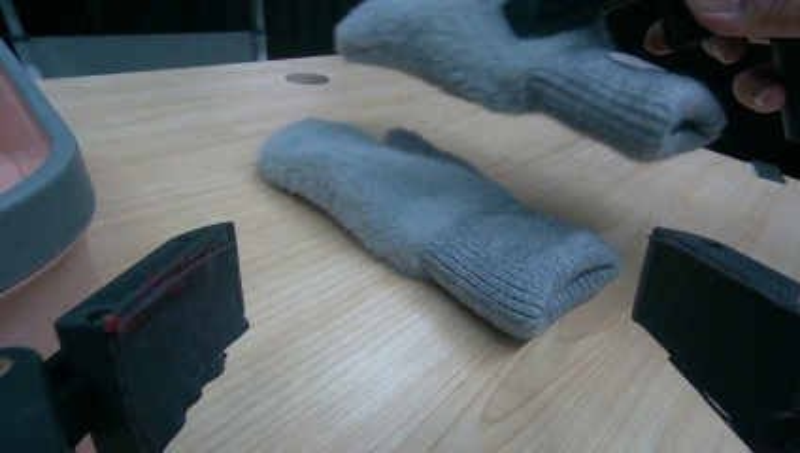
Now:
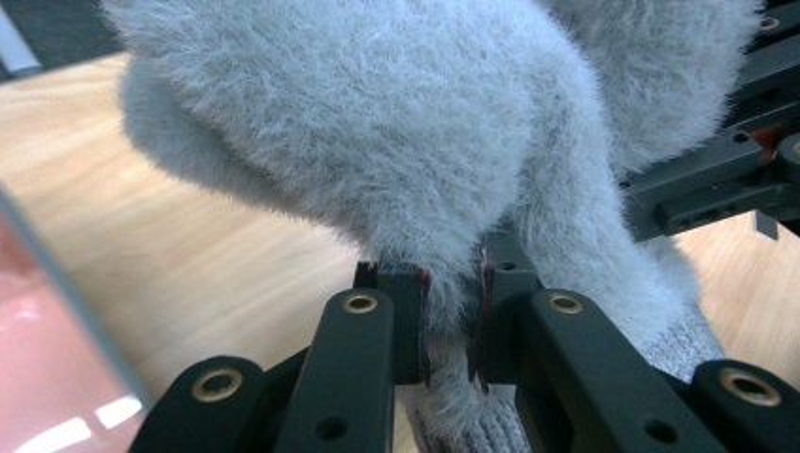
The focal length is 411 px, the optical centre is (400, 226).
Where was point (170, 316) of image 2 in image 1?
[107, 190]
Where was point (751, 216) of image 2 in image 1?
[751, 170]
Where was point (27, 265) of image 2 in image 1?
out of view
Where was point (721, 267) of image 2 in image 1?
[724, 198]
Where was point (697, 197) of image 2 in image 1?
moved
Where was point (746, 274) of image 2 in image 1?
[756, 205]
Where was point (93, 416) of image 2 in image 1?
out of view
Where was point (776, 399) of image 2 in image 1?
on the gripper
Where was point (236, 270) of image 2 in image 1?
[185, 170]
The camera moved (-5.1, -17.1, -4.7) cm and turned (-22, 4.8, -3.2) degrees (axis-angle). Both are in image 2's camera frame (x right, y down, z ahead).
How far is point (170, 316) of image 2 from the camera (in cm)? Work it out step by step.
In image 1: (107, 190)
Lens distortion: small
Corrected for the turn = (107, 190) rotated by (22, -4.8, 3.2) degrees = (15, -15)
Shift in y = -15 - 316 = -331 px
Pixels from centre = -15 - 226 = -241 px
Depth = (focal length * move down - pixels from centre * move ahead) / shift = (411 * (-17.1) - (-241) * (-4.7)) / (-331) = (-7028.1 - 1132.7) / (-331) = -8160.8 / (-331) = 24.7 cm
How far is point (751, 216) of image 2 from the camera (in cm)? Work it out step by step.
In image 1: (751, 170)
Lens distortion: small
Corrected for the turn = (751, 170) rotated by (22, -4.8, 3.2) degrees = (740, 23)
Shift in y = 23 - 216 = -193 px
Pixels from centre = 23 - 226 = -203 px
Depth = (focal length * move down - pixels from centre * move ahead) / shift = (411 * (-17.1) - (-203) * (-4.7)) / (-193) = (-7028.1 - 954.1) / (-193) = -7982.2 / (-193) = 41.4 cm
